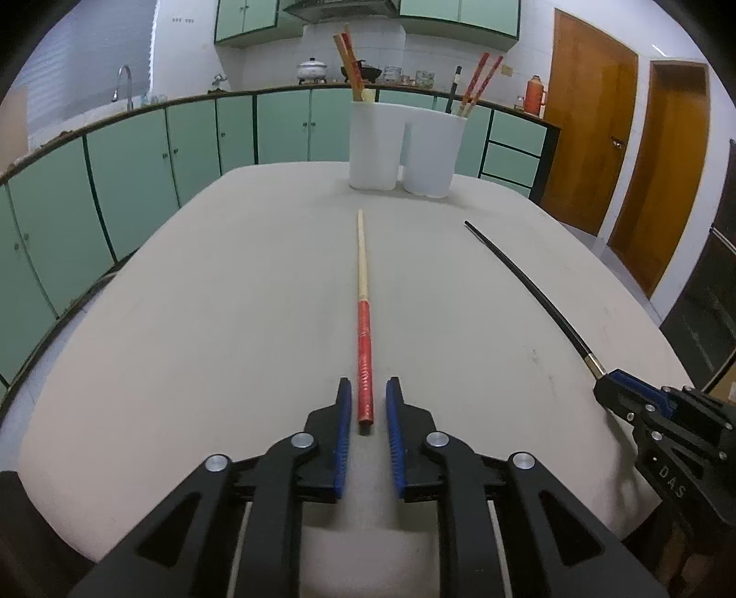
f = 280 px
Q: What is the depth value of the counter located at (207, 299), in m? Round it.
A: 0.17 meters
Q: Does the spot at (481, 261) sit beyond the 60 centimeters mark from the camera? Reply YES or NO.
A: NO
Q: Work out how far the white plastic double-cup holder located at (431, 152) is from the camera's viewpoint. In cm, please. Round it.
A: 32 centimeters
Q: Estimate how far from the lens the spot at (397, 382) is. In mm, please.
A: 116 millimeters
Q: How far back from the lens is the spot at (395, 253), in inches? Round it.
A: 9 inches
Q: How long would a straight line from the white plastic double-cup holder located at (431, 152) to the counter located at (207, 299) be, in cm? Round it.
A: 31 centimeters
